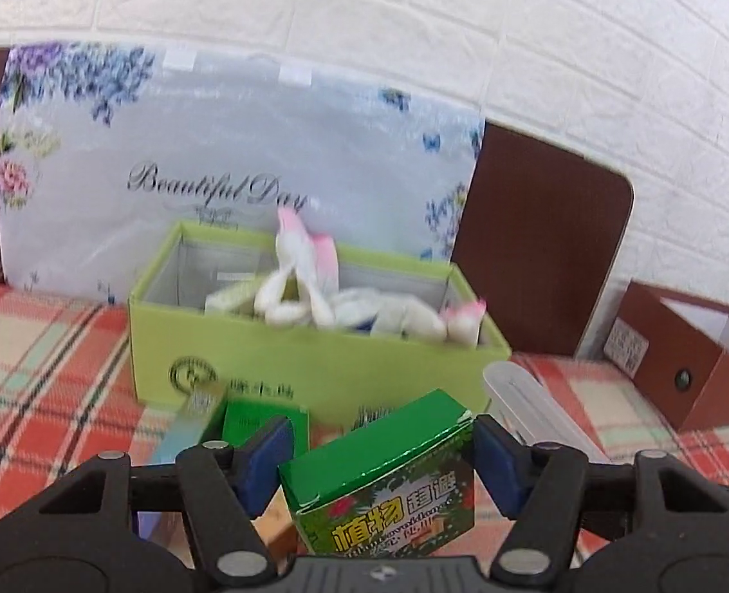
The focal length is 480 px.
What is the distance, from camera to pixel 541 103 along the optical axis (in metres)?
0.451

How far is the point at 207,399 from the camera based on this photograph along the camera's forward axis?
0.989ft

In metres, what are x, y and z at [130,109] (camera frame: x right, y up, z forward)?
(-0.212, 0.169, 0.374)

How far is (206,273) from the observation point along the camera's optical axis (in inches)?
17.60

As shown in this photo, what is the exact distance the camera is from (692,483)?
7.3cm

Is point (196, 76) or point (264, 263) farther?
point (264, 263)

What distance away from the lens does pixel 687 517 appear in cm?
6.0

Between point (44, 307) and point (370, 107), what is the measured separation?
37.0 cm

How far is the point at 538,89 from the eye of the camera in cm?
44.5

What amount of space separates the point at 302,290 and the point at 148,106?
0.234m

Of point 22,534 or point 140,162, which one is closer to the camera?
point 22,534

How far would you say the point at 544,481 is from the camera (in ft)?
0.274

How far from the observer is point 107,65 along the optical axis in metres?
0.353

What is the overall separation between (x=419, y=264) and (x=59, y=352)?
34.9cm

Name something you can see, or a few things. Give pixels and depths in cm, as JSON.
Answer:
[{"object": "open brown box", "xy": [717, 368], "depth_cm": 40.1}, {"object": "small green box", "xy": [383, 478], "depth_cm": 12.2}, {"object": "open lime green box", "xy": [318, 368], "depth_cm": 32.8}, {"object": "long blue box", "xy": [196, 420], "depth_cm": 28.2}]

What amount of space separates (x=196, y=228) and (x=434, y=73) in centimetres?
27.1

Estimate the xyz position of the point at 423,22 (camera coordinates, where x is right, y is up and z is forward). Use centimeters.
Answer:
(5.4, 26.2, 40.2)
